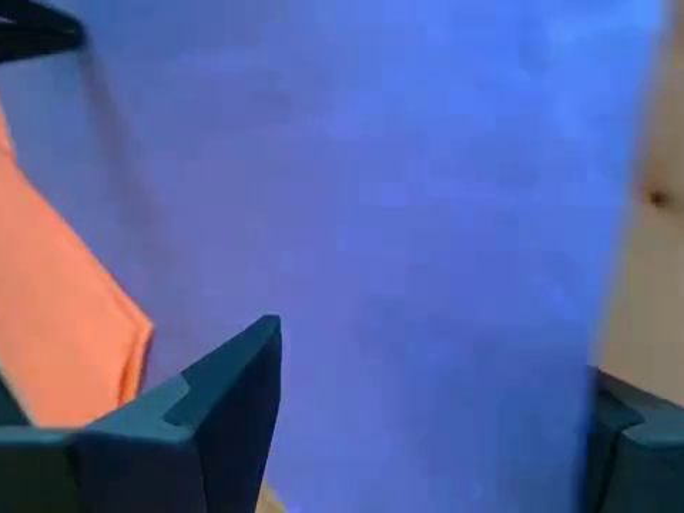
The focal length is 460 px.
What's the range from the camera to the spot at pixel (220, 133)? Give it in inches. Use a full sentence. From where the picture was taken, the spot at pixel (220, 133) is about 5.9 in away.
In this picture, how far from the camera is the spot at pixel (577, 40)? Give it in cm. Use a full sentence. From the viewpoint of this photo, the spot at pixel (577, 40) is 8.7 cm away.
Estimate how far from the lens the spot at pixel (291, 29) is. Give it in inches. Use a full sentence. The distance from the camera to the spot at pixel (291, 29) is 4.8 in.
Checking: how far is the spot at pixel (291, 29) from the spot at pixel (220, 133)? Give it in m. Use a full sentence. Measured in 3D, the distance from the spot at pixel (291, 29) to the spot at pixel (220, 133) is 0.043 m.
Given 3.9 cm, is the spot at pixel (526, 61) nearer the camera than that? No.
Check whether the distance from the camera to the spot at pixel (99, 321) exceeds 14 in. No.
